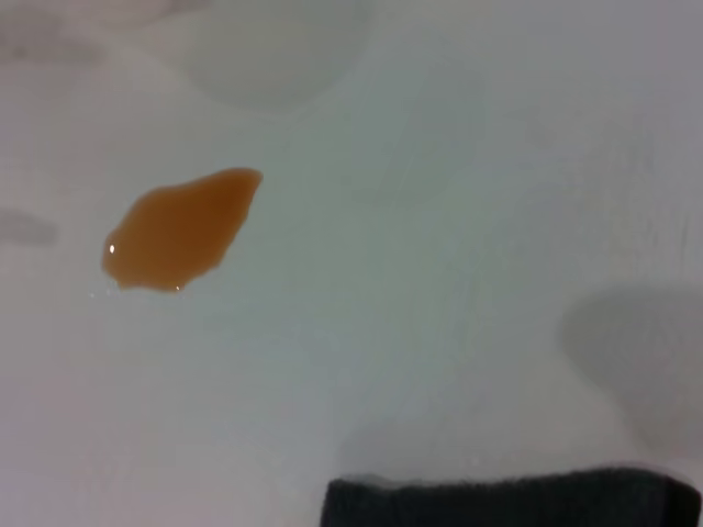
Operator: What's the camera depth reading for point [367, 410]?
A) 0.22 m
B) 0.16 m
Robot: A
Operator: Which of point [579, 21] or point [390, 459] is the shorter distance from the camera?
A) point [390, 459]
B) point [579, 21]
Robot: A
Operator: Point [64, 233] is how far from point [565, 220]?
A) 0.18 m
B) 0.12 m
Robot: A
